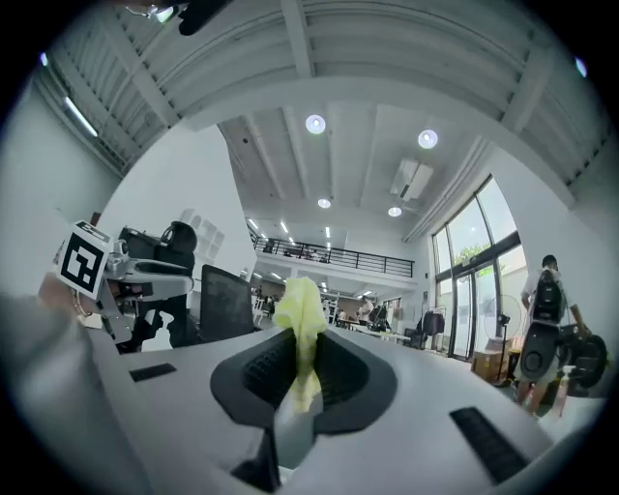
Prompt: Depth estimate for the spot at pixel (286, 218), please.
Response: 6.50 m.

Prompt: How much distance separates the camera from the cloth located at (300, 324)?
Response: 0.09 m.

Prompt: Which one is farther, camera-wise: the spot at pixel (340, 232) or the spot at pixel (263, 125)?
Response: The spot at pixel (340, 232).

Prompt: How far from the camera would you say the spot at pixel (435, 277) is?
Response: 4.12 m.

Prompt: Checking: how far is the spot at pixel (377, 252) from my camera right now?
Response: 5.83 m.

